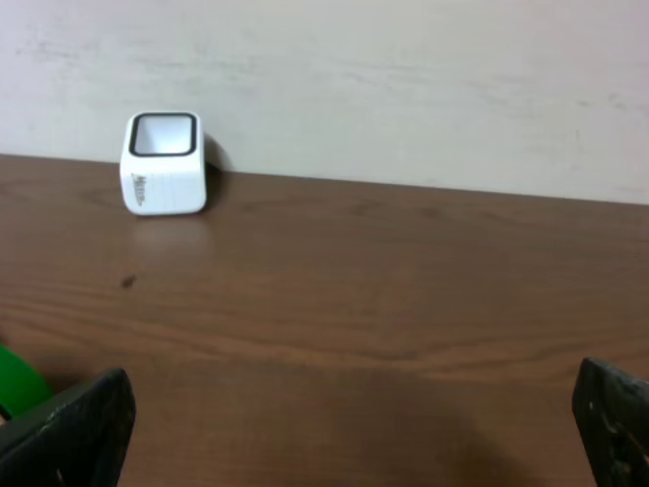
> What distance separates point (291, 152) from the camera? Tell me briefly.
Depth: 592 millimetres.
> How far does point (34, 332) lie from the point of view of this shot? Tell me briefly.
It's 341 millimetres away.
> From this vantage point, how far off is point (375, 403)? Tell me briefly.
Roughly 293 millimetres from the viewpoint.
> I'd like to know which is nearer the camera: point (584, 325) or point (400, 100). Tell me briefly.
Point (584, 325) is nearer.
